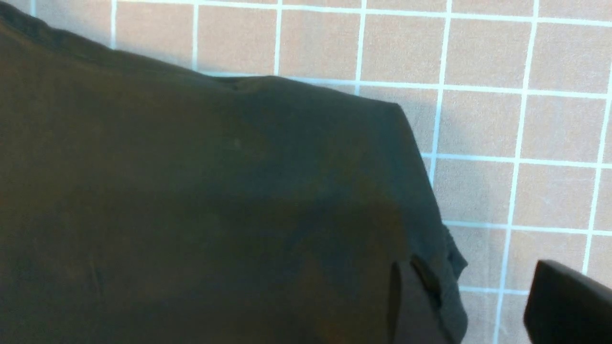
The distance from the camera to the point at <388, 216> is 24.5 centimeters.
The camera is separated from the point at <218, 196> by 24.9 centimeters.
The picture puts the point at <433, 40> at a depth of 25.2 centimeters.
